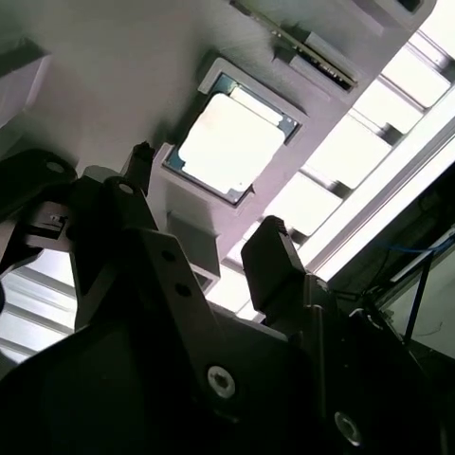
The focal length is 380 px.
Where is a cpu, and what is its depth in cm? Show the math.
Location: (232, 142)
Endpoints: (204, 186), (260, 99)
Span in pixels = √((260 - 204)² + (186 - 99)²) = 103 px
Physical span ≈ 5.1 cm
Distance from the camera = focal length · physical span / span in pixels = 380 · 5.1 / 103 = 18.8 cm
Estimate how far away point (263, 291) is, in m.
0.13
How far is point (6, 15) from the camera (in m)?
0.17
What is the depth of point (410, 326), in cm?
102.1
